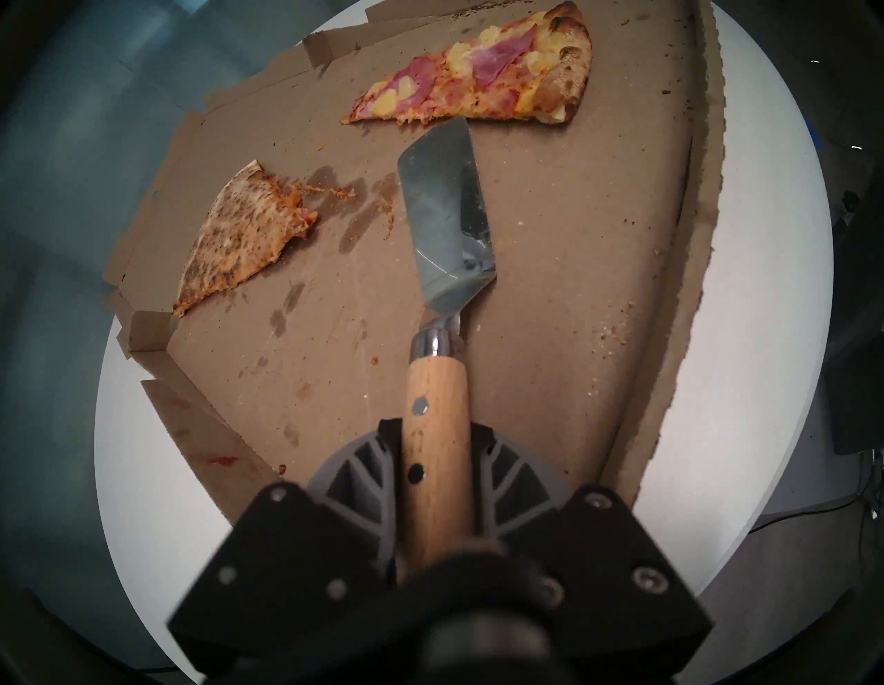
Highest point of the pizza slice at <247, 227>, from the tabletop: 2.1 centimetres
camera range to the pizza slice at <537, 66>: 16.9 centimetres
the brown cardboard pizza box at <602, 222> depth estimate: 14.0 centimetres
